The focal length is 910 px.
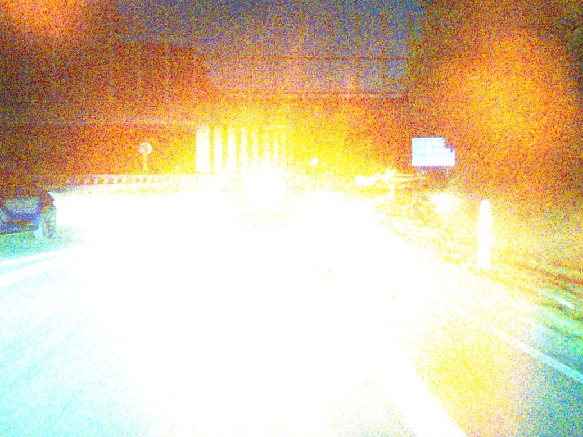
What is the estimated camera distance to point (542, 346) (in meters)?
9.32

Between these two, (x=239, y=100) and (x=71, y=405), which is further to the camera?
(x=239, y=100)

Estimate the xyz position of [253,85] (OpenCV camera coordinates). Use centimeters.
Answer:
(-281, -929, 6593)

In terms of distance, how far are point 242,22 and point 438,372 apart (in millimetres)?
59955

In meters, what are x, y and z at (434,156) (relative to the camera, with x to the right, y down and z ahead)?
(9.55, -3.97, 61.90)

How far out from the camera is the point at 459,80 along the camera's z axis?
23642 millimetres

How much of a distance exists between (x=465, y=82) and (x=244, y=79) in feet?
143

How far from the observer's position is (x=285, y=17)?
66249 millimetres

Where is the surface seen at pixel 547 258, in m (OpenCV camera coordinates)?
(5.51, 0.82, 20.18)

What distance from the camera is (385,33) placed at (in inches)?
2657

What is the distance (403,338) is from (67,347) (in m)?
3.39

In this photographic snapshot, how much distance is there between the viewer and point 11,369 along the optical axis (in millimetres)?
7016

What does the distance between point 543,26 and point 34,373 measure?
1842cm

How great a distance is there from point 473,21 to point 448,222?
1138 cm

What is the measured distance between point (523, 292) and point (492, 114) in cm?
1048

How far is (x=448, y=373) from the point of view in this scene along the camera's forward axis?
7802mm

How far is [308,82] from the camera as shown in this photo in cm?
6656

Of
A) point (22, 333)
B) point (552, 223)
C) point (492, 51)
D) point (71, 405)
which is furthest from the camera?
point (552, 223)

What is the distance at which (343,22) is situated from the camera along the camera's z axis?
6698cm

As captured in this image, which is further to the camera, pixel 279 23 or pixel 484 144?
pixel 279 23

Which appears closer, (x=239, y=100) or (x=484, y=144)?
(x=484, y=144)

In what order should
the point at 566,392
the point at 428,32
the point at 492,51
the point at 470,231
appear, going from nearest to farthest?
the point at 566,392, the point at 492,51, the point at 428,32, the point at 470,231

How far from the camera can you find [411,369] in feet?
26.0
